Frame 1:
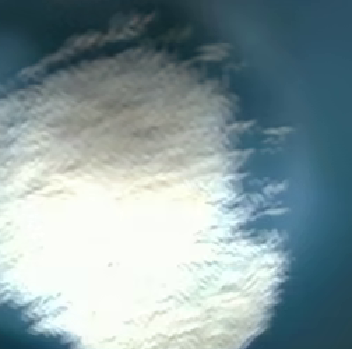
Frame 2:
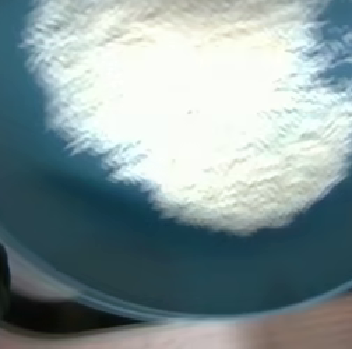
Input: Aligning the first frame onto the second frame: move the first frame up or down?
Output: up
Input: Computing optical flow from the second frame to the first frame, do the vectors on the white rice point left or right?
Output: left
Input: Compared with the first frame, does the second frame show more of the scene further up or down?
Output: down
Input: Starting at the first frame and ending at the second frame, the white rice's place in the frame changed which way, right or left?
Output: right
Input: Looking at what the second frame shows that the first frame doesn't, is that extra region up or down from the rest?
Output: down
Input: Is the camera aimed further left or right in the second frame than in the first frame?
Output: left
